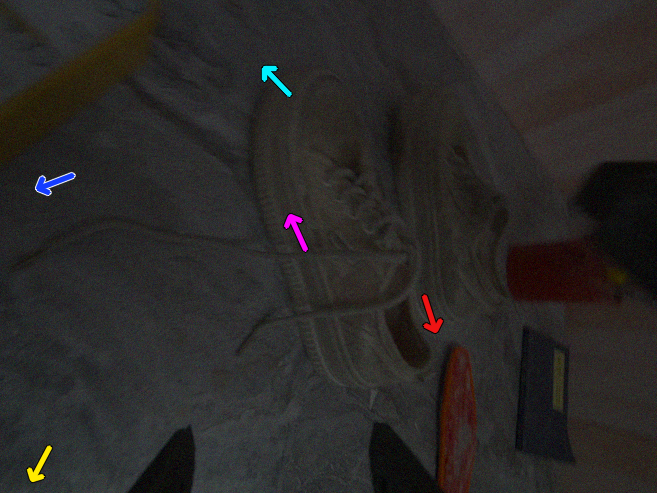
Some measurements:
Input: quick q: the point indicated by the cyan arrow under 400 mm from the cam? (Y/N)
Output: Y
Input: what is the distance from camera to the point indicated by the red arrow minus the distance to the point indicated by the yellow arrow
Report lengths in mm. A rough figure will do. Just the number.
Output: 255
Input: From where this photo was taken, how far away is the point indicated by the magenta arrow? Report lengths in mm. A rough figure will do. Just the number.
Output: 228
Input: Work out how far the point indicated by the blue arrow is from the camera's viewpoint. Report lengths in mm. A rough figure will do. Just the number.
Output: 153
